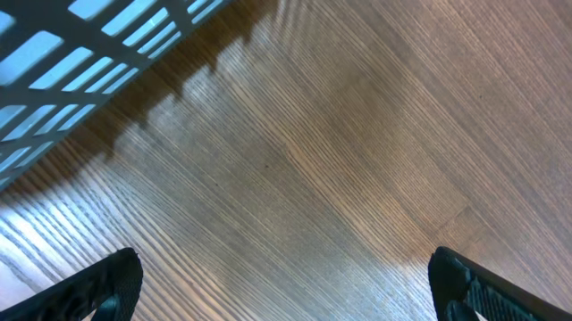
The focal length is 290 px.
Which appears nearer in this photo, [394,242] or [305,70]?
[305,70]

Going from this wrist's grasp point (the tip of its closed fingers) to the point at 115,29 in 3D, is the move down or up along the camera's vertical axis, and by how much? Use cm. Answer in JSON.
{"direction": "up", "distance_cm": 9.6}

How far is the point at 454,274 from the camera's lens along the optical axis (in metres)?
0.081

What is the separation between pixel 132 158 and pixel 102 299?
0.613ft

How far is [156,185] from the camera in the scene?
245 millimetres

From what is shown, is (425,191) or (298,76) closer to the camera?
(298,76)

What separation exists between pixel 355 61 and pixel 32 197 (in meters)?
0.294

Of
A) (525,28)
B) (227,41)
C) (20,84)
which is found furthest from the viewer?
(525,28)

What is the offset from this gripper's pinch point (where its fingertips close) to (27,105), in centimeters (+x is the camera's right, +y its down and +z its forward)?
(-12.2, -6.0, 4.0)

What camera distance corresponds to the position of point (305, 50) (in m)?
0.251

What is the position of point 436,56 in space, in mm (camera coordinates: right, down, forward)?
(137, -97, 265)

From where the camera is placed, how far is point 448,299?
0.277 feet

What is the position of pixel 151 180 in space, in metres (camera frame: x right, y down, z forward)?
(-0.115, 0.016, 0.244)

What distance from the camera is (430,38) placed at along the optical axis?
0.263m

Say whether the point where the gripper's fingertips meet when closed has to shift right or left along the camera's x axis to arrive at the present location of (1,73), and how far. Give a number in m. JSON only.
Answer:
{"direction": "left", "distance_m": 0.102}

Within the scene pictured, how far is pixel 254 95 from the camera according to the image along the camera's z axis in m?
0.249

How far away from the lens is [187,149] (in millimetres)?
245

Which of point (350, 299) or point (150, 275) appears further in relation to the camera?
point (350, 299)

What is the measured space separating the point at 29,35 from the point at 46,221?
20.2 centimetres

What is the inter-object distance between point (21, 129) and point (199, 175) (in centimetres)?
12.0

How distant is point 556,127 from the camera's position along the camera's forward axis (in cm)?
28.6

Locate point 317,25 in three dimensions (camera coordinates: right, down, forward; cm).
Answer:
(2.6, -11.8, 25.0)

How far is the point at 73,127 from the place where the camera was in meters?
0.230

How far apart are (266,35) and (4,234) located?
0.271 m

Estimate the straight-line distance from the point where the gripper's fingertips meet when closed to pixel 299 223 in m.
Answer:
0.170

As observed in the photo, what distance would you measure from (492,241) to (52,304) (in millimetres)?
347

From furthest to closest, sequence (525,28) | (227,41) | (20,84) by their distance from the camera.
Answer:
1. (525,28)
2. (227,41)
3. (20,84)
